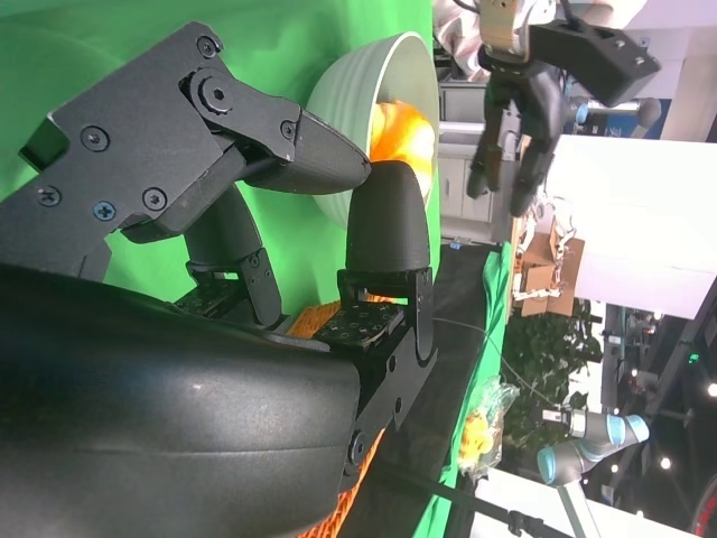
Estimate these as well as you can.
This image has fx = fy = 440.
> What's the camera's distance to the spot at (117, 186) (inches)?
3 in.
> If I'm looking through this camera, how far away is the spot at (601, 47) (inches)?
13 in.
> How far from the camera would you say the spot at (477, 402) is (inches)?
43 in.
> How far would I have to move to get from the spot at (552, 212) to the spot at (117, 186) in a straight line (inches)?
94 in.
